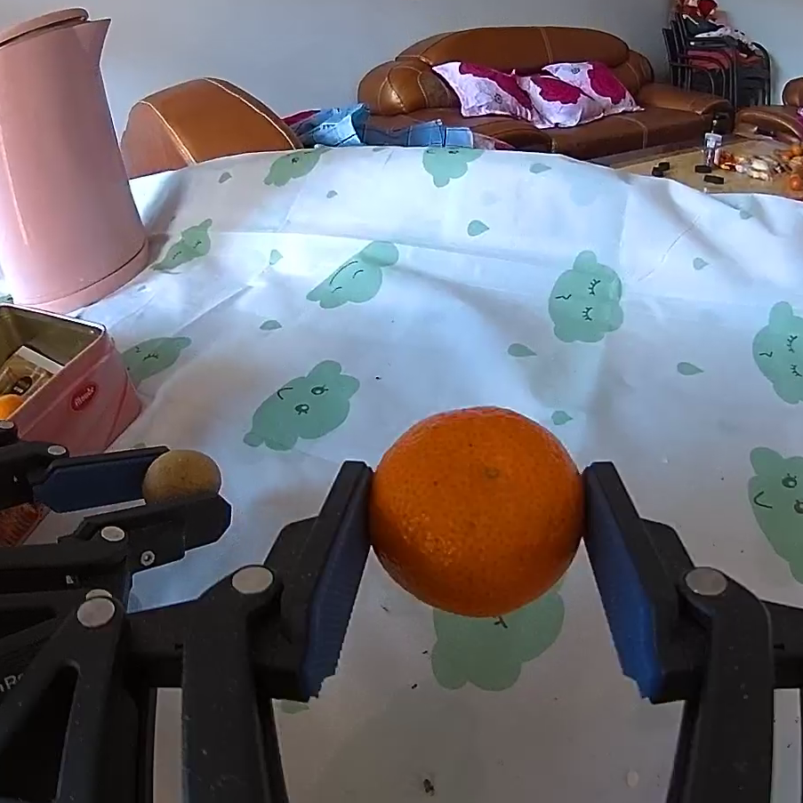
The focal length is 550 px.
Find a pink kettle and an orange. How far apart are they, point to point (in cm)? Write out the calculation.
Pink kettle: at (65, 229), depth ~ 32.2 cm
Orange: at (475, 498), depth ~ 10.0 cm
Gap in the image plane ~ 32.8 cm
Depth gap = 32.2 - 10.0 = 22.2 cm
Total distance = sqrt(gap in the image plane**2 + depth gap**2) = sqrt(32.8**2 + 22.2**2) = 39.6 cm
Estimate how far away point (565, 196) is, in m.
0.33
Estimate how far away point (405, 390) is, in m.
0.25
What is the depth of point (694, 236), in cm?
30.2
